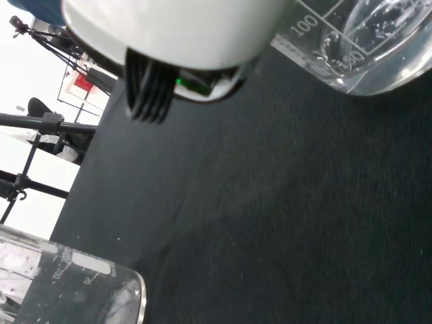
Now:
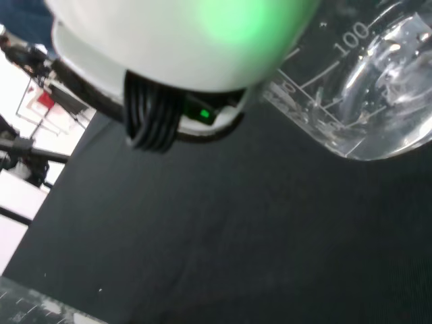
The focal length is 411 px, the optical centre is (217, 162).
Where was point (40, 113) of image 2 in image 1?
[80, 96]
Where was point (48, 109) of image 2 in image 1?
[87, 91]
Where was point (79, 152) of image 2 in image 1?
[104, 120]
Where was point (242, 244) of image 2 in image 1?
[230, 168]
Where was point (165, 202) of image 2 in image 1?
[169, 146]
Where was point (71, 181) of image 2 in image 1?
[97, 148]
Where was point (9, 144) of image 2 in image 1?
[39, 121]
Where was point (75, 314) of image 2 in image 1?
[74, 252]
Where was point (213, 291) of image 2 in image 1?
[205, 218]
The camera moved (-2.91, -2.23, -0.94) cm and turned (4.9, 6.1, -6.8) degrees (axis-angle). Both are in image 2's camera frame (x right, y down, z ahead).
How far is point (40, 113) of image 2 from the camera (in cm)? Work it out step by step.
Same point in image 1: (80, 96)
Lens distortion: small
Corrected for the turn = (80, 96) rotated by (-4.9, -6.1, 6.8) degrees = (39, 111)
Disparity in y = 111 - 113 = -2 px, too small to triangulate
Depth ≈ 523.3 cm
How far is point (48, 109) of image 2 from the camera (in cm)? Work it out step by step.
Same point in image 1: (87, 91)
Lens distortion: small
Corrected for the turn = (87, 91) rotated by (-4.9, -6.1, 6.8) degrees = (47, 107)
Disparity in y = 107 - 109 = -2 px, too small to triangulate
Depth ≈ 524.0 cm
